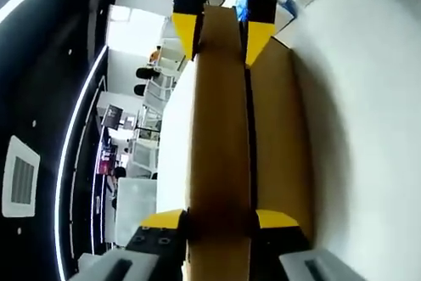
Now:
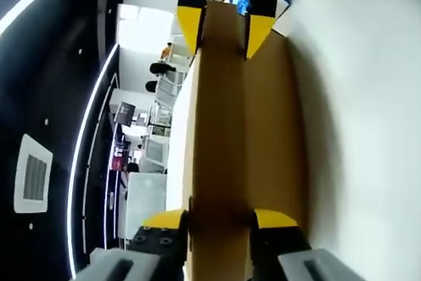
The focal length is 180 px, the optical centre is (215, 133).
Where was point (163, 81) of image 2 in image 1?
[151, 84]
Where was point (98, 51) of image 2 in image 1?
[88, 52]
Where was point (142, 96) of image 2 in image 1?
[130, 99]
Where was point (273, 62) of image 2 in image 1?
[281, 72]
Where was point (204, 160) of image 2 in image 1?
moved
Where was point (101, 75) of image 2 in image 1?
[89, 76]
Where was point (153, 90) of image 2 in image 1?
[141, 93]
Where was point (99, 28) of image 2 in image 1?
[90, 29]
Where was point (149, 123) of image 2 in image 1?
[136, 127]
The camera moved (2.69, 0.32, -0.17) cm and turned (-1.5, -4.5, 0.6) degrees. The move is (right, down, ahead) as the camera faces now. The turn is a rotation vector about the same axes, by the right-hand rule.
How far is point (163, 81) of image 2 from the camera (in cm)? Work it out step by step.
Same point in image 1: (151, 84)
Lens distortion: too large to triangulate
Depth ~ 293.2 cm
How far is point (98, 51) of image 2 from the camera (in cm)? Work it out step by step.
Same point in image 1: (88, 52)
Lens distortion: too large to triangulate
Depth ~ 350.2 cm
